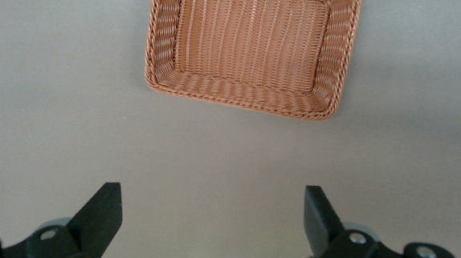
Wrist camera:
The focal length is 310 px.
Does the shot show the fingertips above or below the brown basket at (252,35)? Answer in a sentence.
The fingertips appear below the brown basket at (252,35) in the shot.
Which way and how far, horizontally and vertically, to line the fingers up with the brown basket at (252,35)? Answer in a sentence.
Getting the TCP in line with the brown basket takes 46 mm right and 118 mm up.
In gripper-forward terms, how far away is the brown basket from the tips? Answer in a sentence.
Along where the gripper points, the separation between its tips and the brown basket is 431 mm.
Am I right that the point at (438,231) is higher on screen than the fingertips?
No.
